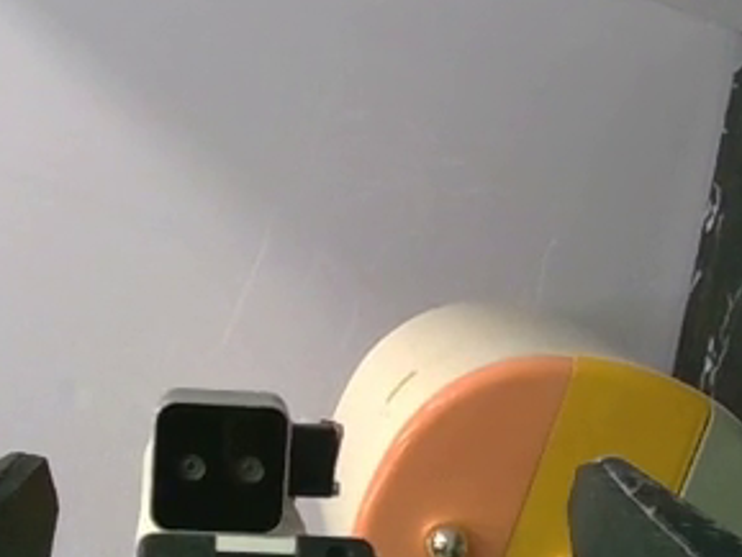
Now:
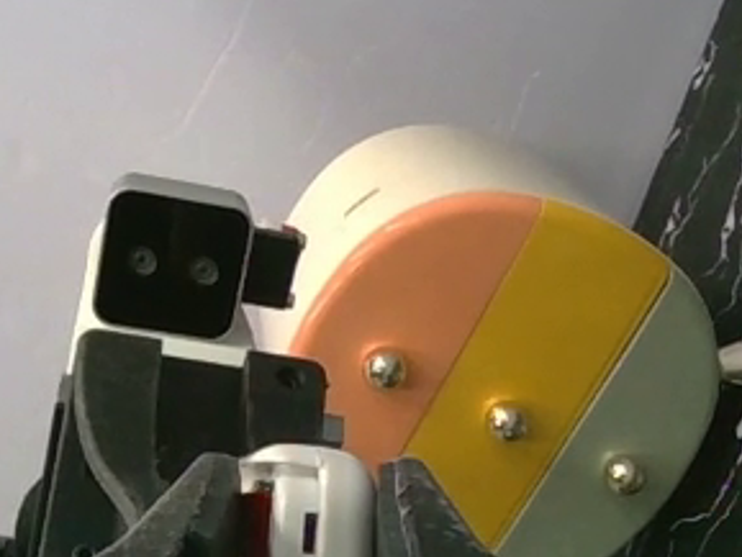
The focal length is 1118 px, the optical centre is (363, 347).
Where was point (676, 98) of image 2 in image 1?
[691, 243]
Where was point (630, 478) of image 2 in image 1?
out of view
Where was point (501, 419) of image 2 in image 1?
out of view
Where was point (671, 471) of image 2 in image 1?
out of view
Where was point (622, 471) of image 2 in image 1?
out of view
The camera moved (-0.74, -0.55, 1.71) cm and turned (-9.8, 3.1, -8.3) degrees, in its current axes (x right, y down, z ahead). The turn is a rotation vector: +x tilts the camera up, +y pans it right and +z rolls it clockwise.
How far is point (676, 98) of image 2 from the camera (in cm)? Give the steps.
Match in image 1: (691, 243)
Lens distortion: small
Without the rotation = (691, 243) rotated by (9.8, -3.1, 8.3) degrees = (660, 94)
Parallax in x = 660 - 676 = -16 px
Pixels from centre = 660 - 363 = 297 px
Depth = (focal length * move right - pixels from centre * move ahead) / parallax = (1118 * (-0.74) - 297 * 1.71) / (-16) = (-827.32 - 507.87) / (-16) = -1335.19 / (-16) = 83.4 cm
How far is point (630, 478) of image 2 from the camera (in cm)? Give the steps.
Match in image 1: out of view, so can't triangulate
Estimated depth ~ 61.1 cm
